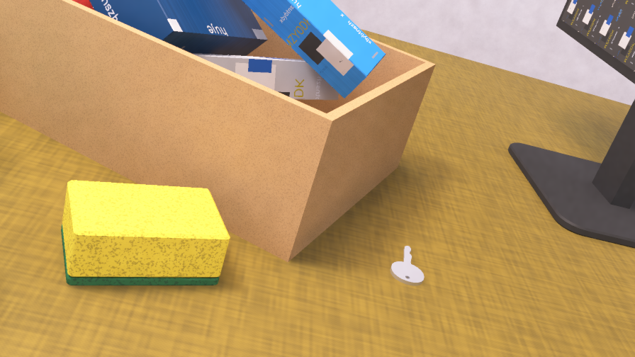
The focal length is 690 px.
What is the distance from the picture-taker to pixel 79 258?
42.8 centimetres

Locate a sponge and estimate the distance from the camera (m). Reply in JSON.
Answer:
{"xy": [141, 235], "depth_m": 0.436}

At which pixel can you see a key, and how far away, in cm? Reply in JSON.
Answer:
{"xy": [407, 270], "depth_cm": 56.1}

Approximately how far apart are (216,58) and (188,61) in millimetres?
95

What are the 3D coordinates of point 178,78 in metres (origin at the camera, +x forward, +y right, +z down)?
(0.522, -0.105, -0.075)

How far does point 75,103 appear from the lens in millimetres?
573

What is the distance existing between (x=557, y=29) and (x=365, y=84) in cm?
213.2

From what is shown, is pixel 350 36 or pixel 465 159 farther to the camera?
pixel 465 159

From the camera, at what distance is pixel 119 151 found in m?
0.568

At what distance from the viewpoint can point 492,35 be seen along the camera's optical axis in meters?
2.704

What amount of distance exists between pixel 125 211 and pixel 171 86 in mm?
118

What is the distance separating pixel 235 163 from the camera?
522 mm

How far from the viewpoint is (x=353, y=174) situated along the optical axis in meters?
0.593

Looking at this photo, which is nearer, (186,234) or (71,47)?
(186,234)

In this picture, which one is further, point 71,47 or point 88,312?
point 71,47

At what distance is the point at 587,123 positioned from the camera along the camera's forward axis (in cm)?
113.7

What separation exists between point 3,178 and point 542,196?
1.814 ft

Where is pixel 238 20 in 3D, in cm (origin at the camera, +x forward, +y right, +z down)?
(66.6, -7.6, -15.1)

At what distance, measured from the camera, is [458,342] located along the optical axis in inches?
19.64
